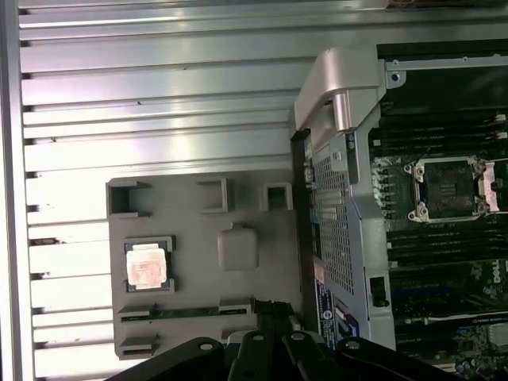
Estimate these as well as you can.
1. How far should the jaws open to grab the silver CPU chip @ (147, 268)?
The real-world width of the silver CPU chip @ (147, 268) is close to 1.7 in.
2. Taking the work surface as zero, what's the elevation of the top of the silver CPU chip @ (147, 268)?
The top of the silver CPU chip @ (147, 268) is 0.7 in above the work surface.
